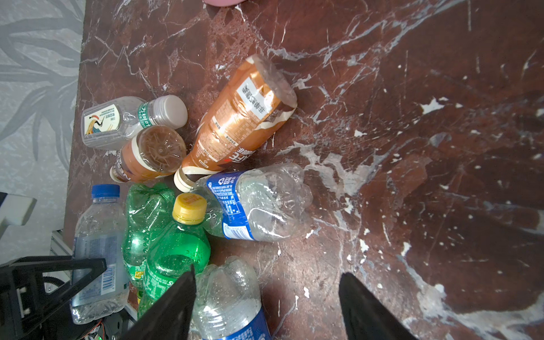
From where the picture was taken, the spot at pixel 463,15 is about 5.5in away.
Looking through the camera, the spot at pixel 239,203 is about 6.3in away.
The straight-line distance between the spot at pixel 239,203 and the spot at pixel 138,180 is 6.4in.
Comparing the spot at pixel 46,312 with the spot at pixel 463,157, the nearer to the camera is the spot at pixel 463,157.
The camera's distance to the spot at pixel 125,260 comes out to 8.7in.
